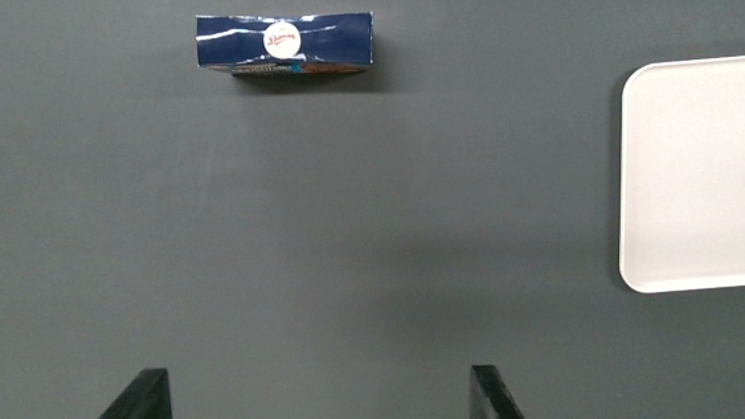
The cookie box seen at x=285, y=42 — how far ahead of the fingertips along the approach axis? 12.1 inches
